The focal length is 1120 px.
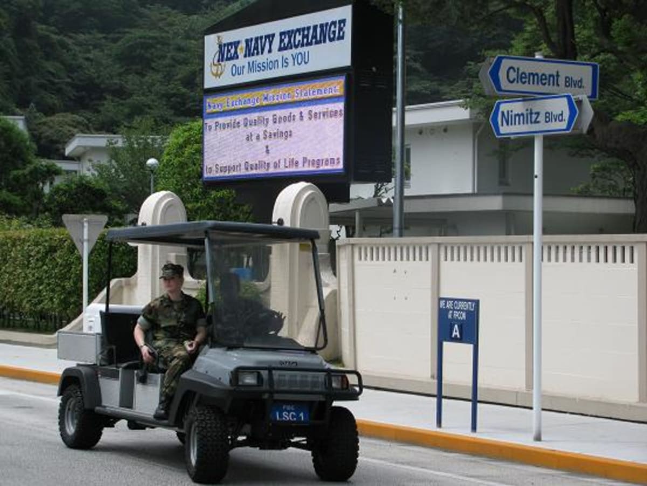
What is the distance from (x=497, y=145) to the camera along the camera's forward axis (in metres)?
35.9

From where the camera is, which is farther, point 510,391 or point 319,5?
point 319,5

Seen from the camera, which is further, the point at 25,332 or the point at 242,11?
the point at 25,332

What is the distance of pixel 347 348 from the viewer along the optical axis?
18625mm

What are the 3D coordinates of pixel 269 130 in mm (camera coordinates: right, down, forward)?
(-1110, -2297, 23000)

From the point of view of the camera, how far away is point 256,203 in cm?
2403

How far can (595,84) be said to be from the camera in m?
12.5

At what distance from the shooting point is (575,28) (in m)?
25.8

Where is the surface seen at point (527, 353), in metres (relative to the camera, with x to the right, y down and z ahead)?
(2.80, 1.51, 15.46)

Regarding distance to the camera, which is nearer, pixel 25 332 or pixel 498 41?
pixel 25 332

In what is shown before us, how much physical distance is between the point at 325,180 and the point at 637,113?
34.8 feet

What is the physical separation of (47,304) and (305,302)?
17847 millimetres

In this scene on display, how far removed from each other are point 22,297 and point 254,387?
20.4 m

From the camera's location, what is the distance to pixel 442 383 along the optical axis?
48.5ft

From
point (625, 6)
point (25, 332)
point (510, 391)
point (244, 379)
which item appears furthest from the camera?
point (25, 332)

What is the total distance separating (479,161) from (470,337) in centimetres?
2329

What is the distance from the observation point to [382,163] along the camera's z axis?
2167 centimetres

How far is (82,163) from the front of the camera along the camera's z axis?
208ft

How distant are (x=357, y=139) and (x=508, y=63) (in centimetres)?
928

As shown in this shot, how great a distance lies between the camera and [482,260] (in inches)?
642

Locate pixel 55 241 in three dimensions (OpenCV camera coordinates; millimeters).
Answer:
(-6493, -39, 27234)

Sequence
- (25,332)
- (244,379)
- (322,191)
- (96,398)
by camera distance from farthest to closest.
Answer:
(25,332), (322,191), (96,398), (244,379)

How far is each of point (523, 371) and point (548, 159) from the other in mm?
23526
